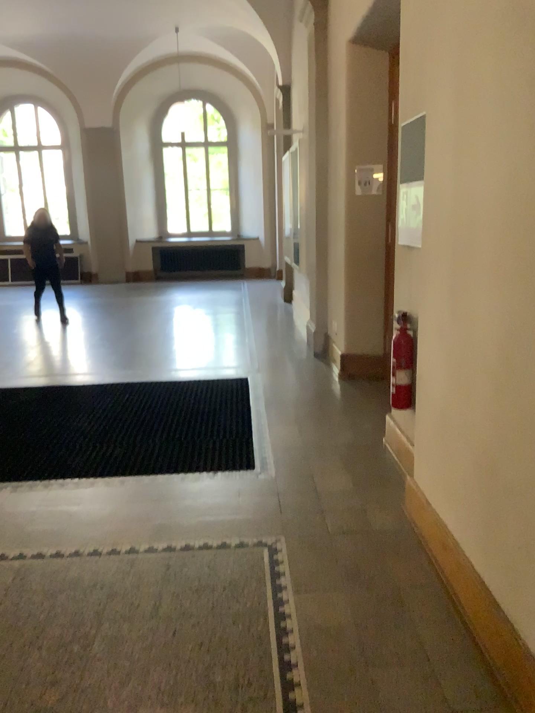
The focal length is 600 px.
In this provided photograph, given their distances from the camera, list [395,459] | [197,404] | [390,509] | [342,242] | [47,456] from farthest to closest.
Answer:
1. [342,242]
2. [197,404]
3. [47,456]
4. [395,459]
5. [390,509]

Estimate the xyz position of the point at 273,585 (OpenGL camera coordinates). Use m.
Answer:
(0.03, -0.91, -2.30)

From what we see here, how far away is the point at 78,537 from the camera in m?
2.65

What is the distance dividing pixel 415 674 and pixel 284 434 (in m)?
2.03

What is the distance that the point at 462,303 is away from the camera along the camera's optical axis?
204cm

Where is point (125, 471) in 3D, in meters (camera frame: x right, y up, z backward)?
(-0.79, -0.68, -3.32)

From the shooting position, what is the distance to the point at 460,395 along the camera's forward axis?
2.11m

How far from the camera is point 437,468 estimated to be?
2396 millimetres

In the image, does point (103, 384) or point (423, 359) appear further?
point (103, 384)

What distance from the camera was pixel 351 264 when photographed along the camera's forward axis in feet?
15.9

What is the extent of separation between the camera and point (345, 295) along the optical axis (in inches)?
191

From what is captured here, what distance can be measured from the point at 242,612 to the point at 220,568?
0.97ft

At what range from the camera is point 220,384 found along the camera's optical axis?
189 inches

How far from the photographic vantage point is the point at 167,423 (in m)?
4.02

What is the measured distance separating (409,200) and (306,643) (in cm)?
205

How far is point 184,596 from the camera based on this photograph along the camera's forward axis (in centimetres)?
224

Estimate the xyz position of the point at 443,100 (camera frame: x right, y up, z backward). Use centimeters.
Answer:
(66, 92, -221)

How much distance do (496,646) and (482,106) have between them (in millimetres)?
1615

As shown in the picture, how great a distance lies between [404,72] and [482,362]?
6.39 feet

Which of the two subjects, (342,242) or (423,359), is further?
(342,242)

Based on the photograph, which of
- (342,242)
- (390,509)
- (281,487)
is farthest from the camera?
(342,242)

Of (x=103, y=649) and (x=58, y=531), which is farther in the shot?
(x=58, y=531)

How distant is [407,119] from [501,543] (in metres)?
2.11
